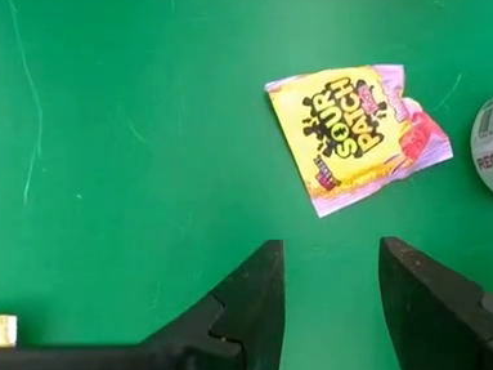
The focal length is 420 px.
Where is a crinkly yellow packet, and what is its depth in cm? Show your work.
Pixel: (364, 137)
Opposite edges: (292, 151), (408, 99)
Apparent size = √((408 − 292)² + (151 − 99)²) = 127 px
Actual size ≈ 6.4 cm
Distance from the camera = focal length × actual size / apparent size = 420 × 6.4 / 127 = 21.2 cm
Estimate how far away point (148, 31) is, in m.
0.22
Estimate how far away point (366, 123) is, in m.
0.21
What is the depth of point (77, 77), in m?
0.21
